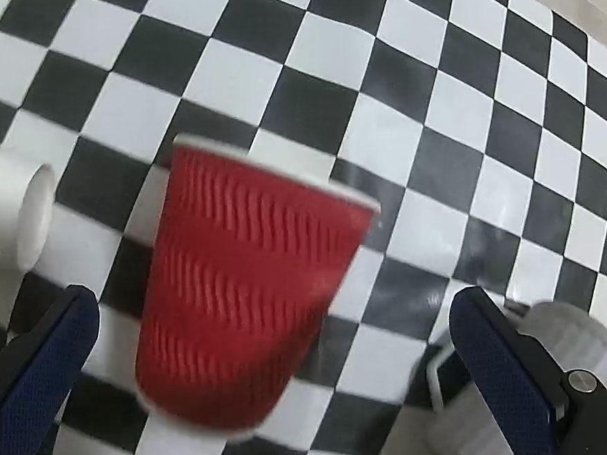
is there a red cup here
yes
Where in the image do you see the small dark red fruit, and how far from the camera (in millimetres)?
I can't see the small dark red fruit here.
